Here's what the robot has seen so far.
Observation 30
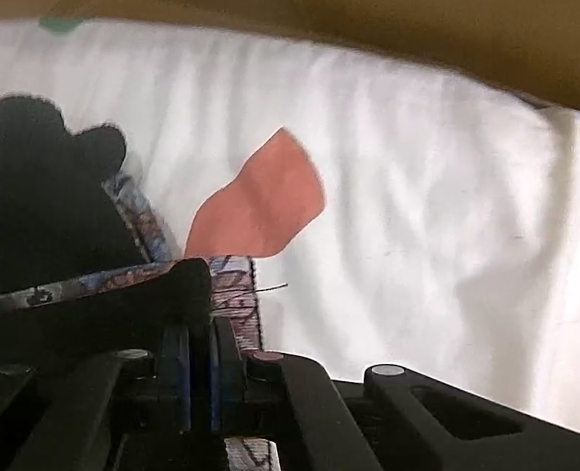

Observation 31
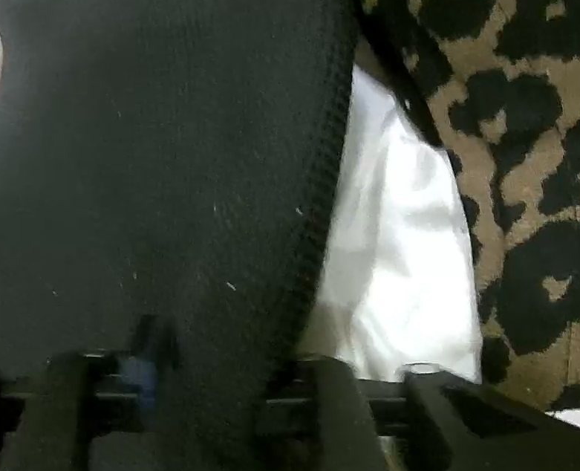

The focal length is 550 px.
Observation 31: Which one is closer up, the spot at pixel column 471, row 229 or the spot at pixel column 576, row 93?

spot at pixel column 576, row 93

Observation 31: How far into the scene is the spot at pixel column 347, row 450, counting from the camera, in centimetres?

6.9

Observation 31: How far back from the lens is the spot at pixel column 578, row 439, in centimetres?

6.5

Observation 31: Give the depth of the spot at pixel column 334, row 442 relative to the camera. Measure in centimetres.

7.1

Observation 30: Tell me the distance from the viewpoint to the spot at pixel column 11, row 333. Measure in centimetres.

18.2

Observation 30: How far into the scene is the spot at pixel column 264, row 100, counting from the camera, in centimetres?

29.6

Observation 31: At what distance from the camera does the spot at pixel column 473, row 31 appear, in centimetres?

11.5

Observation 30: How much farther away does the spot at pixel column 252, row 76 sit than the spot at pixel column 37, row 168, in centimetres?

7.3

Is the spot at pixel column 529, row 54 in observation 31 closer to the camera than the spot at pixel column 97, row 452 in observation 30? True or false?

false

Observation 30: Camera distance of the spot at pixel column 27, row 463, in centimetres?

6.1

